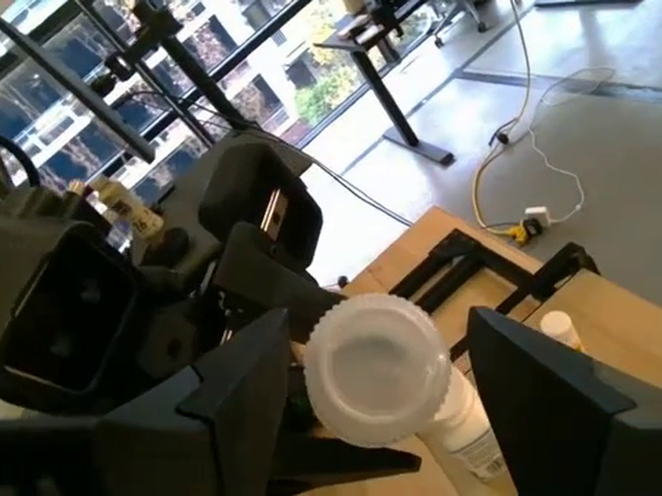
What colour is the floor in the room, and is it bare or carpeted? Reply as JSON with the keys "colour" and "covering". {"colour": "grey", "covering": "bare"}
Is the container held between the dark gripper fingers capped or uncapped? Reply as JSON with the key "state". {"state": "capped"}
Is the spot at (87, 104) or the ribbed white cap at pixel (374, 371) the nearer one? The ribbed white cap at pixel (374, 371)
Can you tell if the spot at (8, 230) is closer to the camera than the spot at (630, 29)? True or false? True
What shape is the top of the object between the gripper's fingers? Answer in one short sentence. It is round, with a ridged edge.
